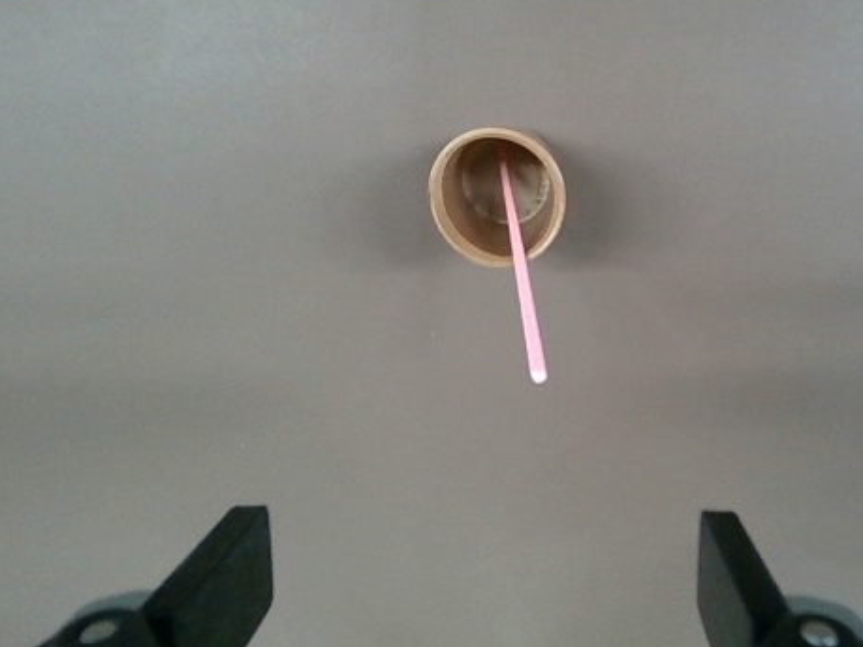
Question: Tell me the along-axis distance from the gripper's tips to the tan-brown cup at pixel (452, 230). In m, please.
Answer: 0.279m.

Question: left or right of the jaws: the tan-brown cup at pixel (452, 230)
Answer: Left.

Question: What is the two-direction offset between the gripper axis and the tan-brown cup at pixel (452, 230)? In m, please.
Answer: 0.039m left; 0.046m up.

